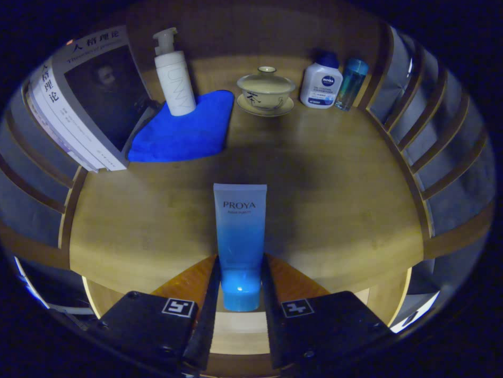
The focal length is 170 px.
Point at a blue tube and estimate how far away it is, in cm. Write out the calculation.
Pixel: (240, 229)
Opposite edges: (217, 247), (264, 248)
Apparent span = √((264 − 217)² + (248 − 247)²) = 47 px
True span ≈ 3.3 cm
Depth = focal length × true span ÷ apparent span = 170 × 3.3 ÷ 47 = 11.9 cm
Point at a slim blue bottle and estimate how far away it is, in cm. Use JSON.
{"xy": [351, 82], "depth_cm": 19.2}
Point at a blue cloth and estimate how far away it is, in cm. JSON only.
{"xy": [184, 131], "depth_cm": 20.3}
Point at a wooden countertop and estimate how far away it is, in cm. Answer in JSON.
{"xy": [336, 207], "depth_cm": 16.7}
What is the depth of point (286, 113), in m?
0.229
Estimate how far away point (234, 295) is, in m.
0.106
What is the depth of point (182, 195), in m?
0.179
